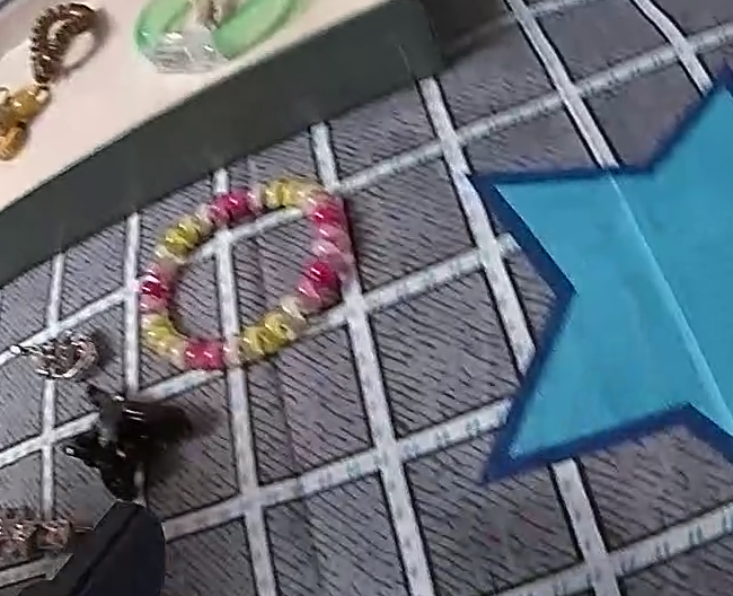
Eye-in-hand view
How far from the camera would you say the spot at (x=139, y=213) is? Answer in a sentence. I'd say 25.0 cm.
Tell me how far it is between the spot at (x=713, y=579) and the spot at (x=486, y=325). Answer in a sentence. I get 8.2 cm.
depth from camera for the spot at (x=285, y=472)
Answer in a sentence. The camera is 17.3 cm from the spot at (x=285, y=472).
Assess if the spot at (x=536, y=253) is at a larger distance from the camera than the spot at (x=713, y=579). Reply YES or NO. YES
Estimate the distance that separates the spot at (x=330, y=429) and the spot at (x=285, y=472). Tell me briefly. Around 1.6 cm, point to point.
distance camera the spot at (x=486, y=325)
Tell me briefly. Somewhere near 17.2 cm.
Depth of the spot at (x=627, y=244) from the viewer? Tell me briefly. 16.6 cm or so.
